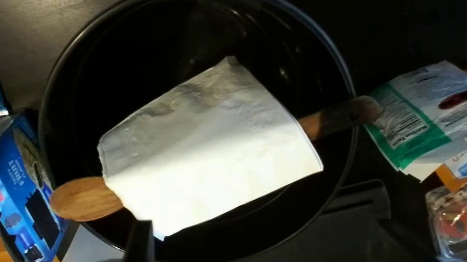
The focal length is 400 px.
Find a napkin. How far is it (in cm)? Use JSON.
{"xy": [209, 151], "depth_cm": 32.6}
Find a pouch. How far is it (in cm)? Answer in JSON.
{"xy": [453, 110], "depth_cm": 48.6}
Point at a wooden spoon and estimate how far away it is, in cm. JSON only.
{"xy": [86, 199], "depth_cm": 36.9}
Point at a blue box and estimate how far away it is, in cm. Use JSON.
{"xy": [11, 196], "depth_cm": 54.7}
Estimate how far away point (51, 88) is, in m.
0.32
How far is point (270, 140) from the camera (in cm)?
32.1
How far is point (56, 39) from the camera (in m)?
0.57
